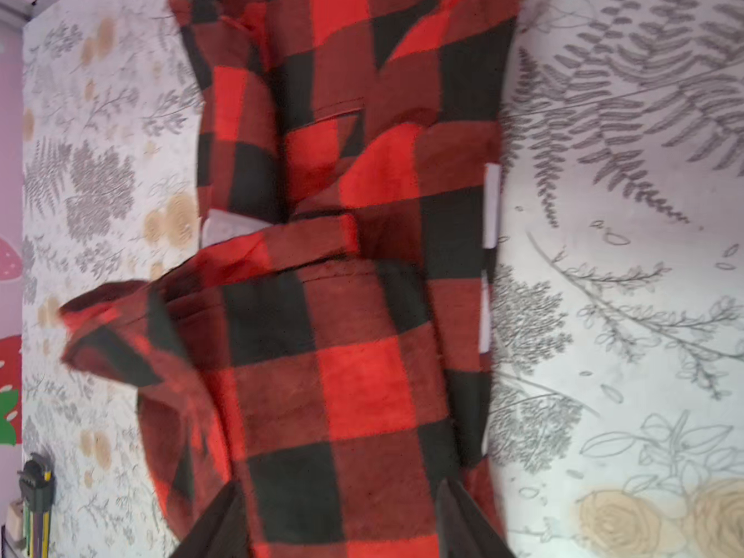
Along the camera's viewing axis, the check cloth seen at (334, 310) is 17.8cm out.
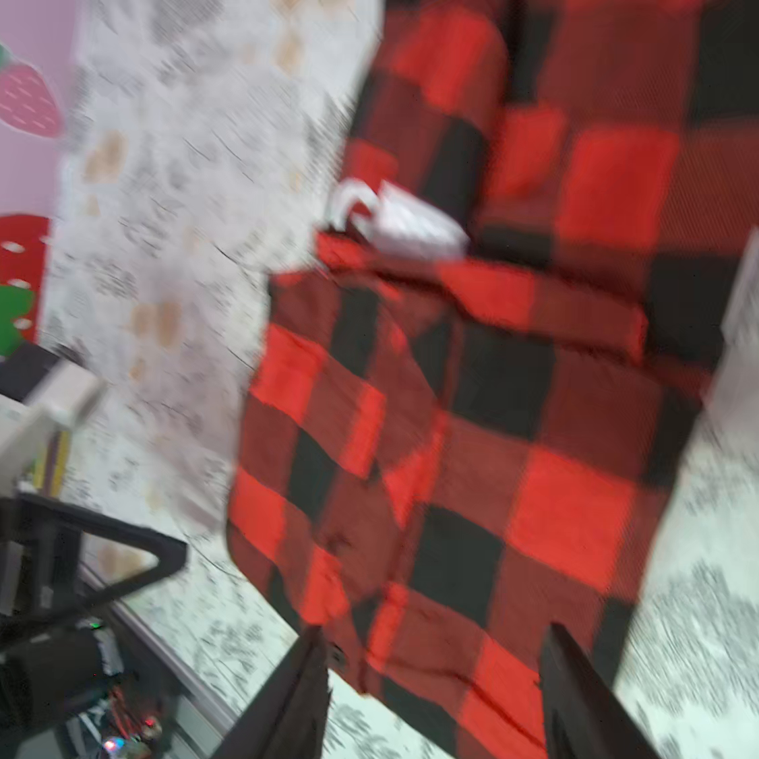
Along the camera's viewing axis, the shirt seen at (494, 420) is 18.5cm out.
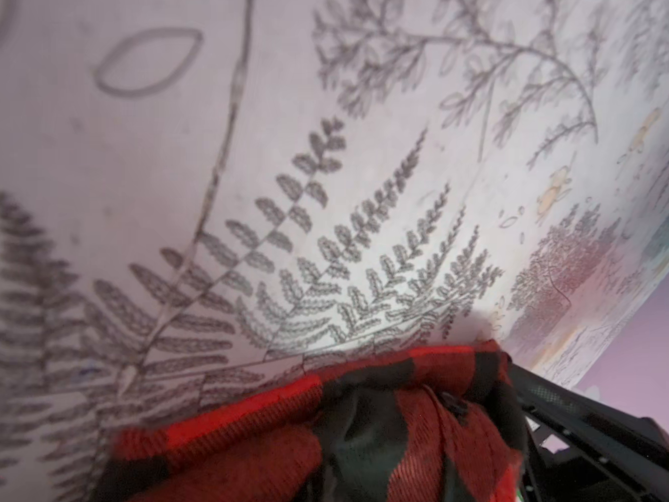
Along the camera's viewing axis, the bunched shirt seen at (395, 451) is 9.2cm out.
